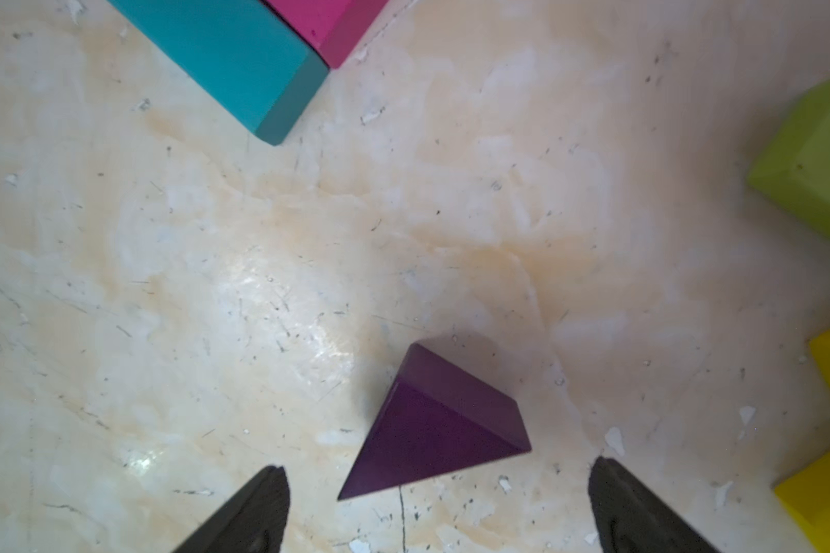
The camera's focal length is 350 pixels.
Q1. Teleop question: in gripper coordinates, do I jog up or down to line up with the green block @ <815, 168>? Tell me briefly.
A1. You'd move up.

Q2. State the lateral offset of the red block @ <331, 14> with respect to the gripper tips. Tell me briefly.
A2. That's 3.1cm to the left.

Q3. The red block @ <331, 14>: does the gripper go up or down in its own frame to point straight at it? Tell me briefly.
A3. Move the gripper up.

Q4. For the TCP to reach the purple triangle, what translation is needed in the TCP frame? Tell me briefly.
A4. It needs 0.2cm to the right, 1.3cm up and 0.8cm forward.

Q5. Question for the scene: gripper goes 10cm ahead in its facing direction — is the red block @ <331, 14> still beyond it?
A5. No.

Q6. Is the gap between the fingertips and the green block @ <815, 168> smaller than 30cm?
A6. Yes.

